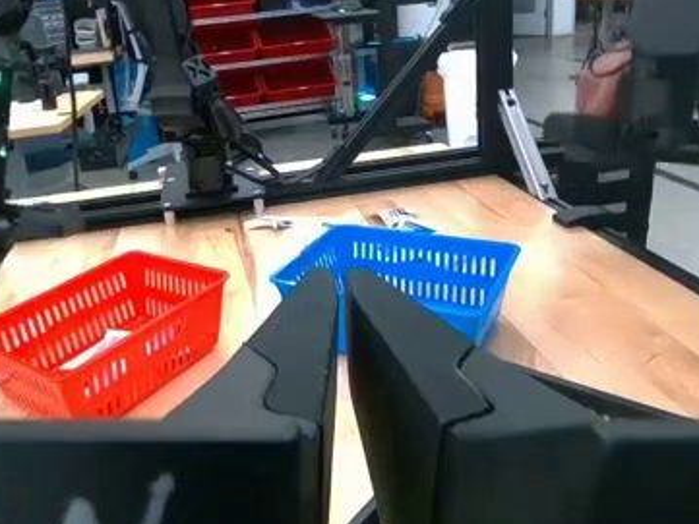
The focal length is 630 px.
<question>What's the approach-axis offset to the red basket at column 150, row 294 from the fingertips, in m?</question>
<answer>Something like 0.353 m.</answer>
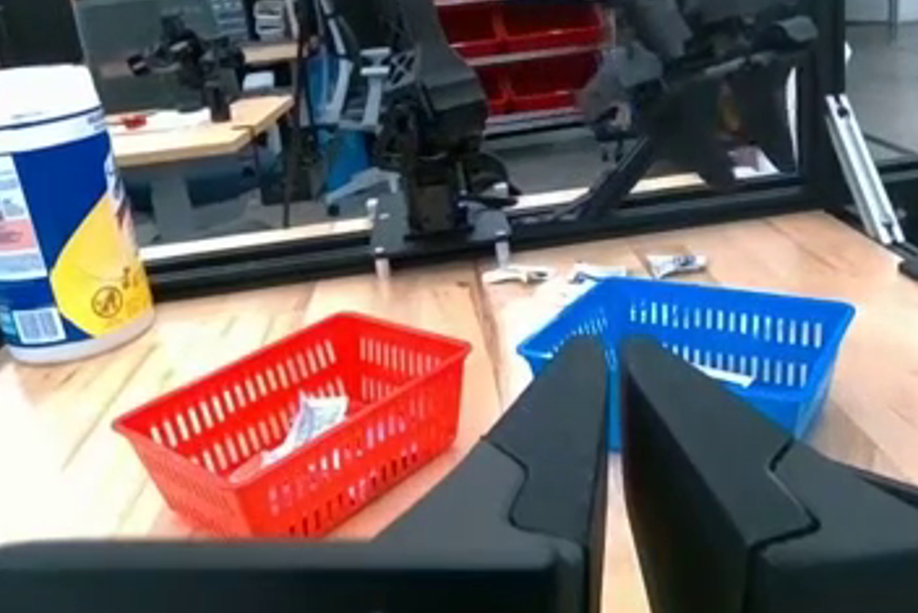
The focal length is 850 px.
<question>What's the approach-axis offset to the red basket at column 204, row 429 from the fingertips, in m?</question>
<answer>Something like 0.281 m.</answer>
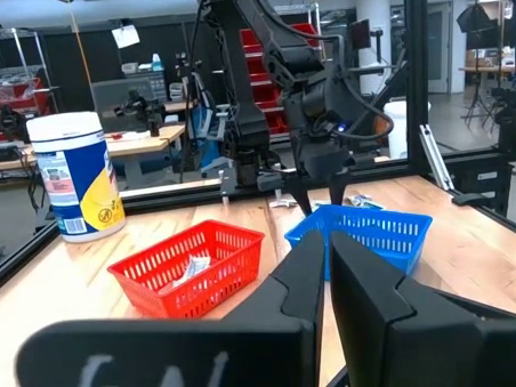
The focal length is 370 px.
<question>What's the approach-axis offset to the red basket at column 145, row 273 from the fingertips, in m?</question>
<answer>Something like 0.286 m.</answer>
